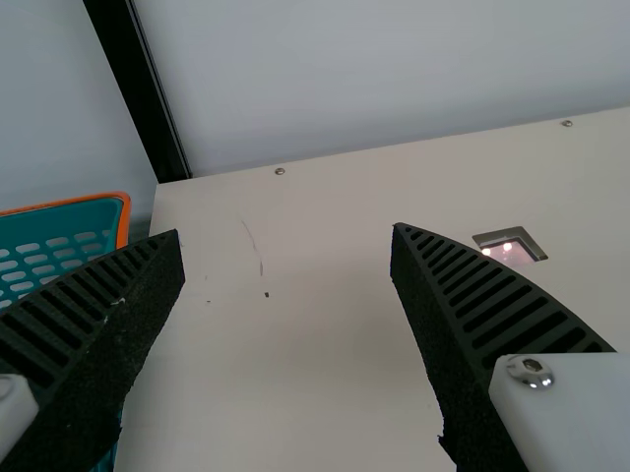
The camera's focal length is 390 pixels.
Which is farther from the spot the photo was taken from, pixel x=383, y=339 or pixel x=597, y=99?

Pixel x=597, y=99 is the farther one.

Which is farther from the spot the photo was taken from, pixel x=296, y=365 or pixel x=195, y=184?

Pixel x=195, y=184 is the farther one.

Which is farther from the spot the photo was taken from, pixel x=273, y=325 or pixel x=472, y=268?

Pixel x=273, y=325 is the farther one.

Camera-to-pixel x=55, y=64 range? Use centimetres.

About 42 centimetres from the camera.

